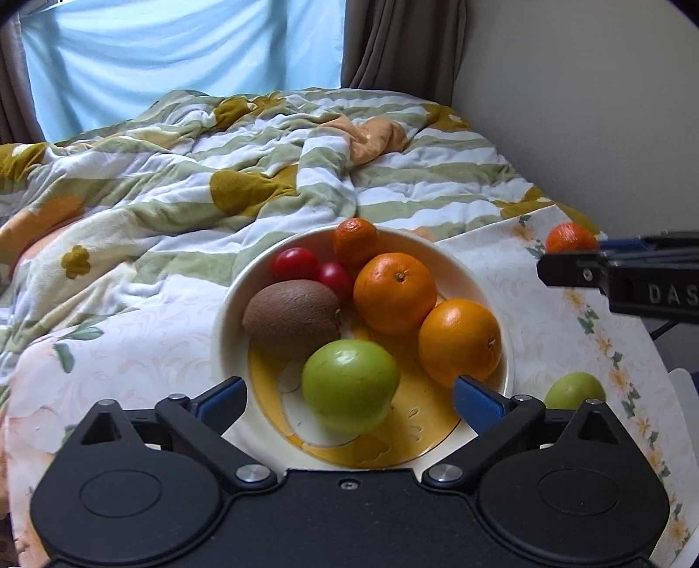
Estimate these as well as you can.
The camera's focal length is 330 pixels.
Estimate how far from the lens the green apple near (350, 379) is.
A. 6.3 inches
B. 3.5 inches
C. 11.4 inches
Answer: A.
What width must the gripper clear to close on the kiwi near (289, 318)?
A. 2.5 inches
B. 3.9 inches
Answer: A.
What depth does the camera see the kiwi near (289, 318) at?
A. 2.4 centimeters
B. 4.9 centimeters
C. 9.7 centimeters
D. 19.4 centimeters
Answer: D.
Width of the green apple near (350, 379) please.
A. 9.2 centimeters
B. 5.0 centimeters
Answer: B.
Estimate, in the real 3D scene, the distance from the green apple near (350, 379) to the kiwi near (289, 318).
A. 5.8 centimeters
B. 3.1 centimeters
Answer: A.
